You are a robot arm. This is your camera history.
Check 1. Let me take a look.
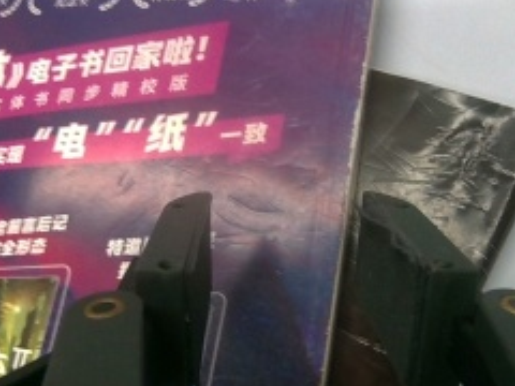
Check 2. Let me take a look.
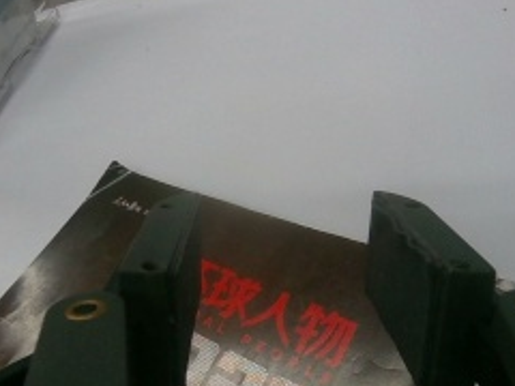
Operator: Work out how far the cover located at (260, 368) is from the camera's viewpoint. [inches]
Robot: ~6.1 inches.
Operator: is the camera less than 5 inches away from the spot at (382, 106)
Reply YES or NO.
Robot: NO.
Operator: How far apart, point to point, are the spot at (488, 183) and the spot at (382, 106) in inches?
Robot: ~2.5 inches.
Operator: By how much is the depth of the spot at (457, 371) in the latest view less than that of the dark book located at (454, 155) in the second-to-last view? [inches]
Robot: 1.5 inches.
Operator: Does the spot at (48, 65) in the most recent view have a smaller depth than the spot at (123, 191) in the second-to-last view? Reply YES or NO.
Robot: NO.
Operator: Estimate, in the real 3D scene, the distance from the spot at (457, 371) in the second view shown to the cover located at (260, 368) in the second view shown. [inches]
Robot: ~3.5 inches.
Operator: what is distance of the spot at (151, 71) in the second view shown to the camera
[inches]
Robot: ~11.9 inches.
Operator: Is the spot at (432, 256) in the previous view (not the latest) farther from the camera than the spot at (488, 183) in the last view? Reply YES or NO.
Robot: NO.
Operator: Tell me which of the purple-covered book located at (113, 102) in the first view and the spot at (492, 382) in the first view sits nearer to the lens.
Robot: The spot at (492, 382) in the first view.
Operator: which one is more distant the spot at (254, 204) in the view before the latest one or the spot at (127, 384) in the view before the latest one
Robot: The spot at (254, 204) in the view before the latest one.
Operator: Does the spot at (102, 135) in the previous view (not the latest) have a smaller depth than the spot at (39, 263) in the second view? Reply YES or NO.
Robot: YES.
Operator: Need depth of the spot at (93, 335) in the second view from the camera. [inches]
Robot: ~2.5 inches.
